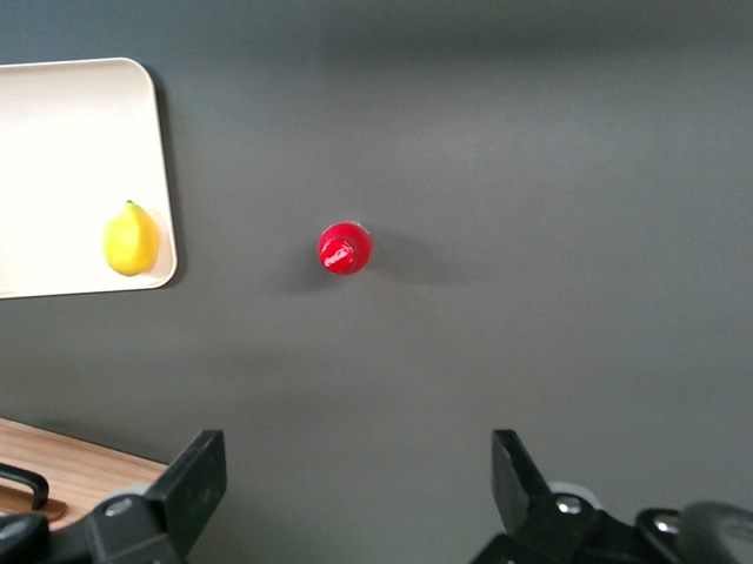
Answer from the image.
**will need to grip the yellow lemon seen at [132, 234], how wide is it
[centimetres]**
roughly 6.4 cm

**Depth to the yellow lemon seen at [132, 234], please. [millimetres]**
roughly 502 mm

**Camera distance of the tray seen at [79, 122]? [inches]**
roughly 20.7 in

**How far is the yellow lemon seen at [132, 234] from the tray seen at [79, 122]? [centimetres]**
roughly 15.5 cm

